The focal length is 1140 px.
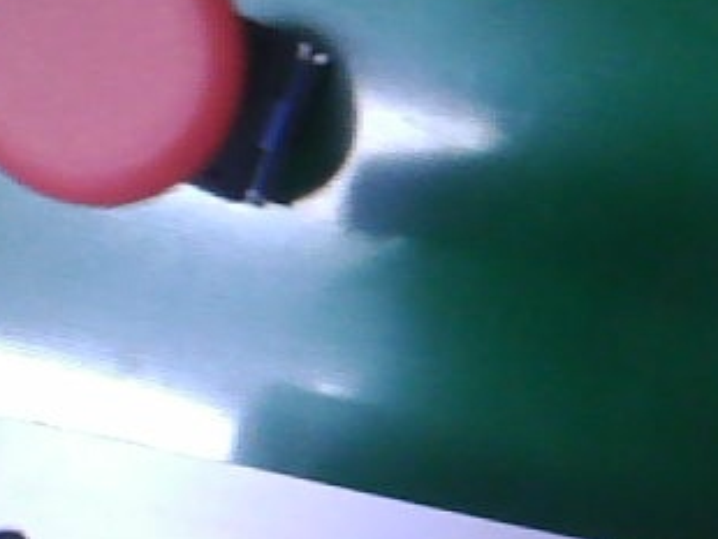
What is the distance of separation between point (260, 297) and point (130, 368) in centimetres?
2.9

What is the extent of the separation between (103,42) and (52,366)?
98mm

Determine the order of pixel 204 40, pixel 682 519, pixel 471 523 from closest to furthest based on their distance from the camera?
pixel 204 40 → pixel 682 519 → pixel 471 523

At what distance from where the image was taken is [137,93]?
14.0 centimetres

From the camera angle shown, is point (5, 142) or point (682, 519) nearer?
point (5, 142)

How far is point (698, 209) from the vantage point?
0.211 metres

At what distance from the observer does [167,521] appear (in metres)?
0.296

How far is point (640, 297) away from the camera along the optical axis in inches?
8.37

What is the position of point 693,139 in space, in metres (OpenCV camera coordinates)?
(0.062, -0.024, 0.210)

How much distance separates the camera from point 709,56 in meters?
0.209

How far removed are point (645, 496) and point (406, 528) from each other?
9.0cm

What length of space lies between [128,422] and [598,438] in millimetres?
90

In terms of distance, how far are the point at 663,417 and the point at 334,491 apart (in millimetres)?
105

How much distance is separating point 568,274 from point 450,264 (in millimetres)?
22

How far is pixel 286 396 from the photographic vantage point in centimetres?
21.9

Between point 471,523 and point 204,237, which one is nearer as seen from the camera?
point 204,237

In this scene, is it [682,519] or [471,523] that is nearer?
[682,519]

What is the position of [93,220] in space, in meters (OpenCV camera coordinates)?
(-0.050, -0.009, 0.219)

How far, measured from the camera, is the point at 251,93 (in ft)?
0.623

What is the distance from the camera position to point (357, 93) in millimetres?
214

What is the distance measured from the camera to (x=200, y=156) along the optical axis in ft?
0.470

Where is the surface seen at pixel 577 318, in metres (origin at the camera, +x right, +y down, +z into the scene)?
(0.041, 0.009, 0.214)

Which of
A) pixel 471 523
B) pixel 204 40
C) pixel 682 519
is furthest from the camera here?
pixel 471 523
